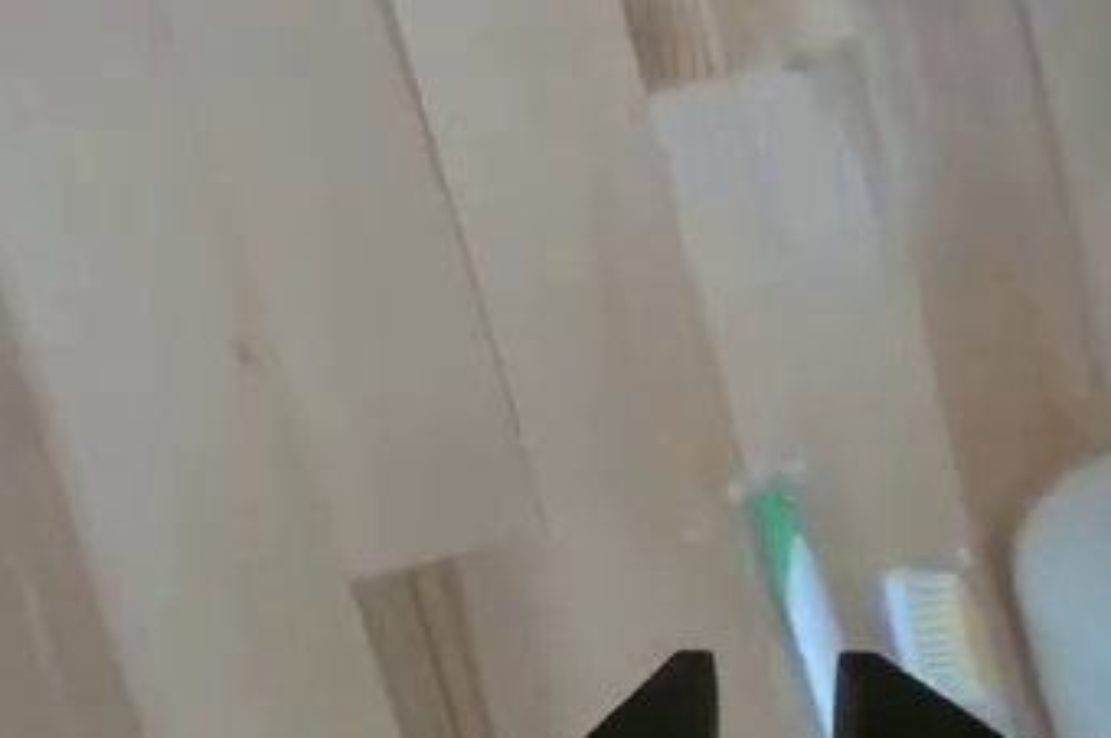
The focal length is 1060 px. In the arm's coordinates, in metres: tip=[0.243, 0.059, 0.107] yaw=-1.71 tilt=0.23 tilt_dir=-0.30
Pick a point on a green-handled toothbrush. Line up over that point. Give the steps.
Green-handled toothbrush: pixel (782, 560)
Spot straight below the gripper: (708, 529)
Offset right in the picture ≈ 0.016 m
Offset up in the picture ≈ -0.007 m
Picture right, in the arm's axes = (cos(yaw), sin(yaw)) = (cos(-1.71), sin(-1.71)) = (-0.139, -0.990)
Picture up, in the arm's axes = (-sin(yaw), cos(yaw)) = (0.990, -0.139)
Move = offset right × picture right + offset up × picture up = 0.016 × (-0.139, -0.990) + (-0.007) × (0.990, -0.139) = (-0.009, -0.015) m
Goal = tip + move = (0.243, 0.059) + (-0.009, -0.015) = (0.234, 0.044) m
Length of the move = √((-0.009)² + (-0.015)²) = 0.017 m
Lined up before moving (within 0.02 m)? 0.017 < 0.02, so yes
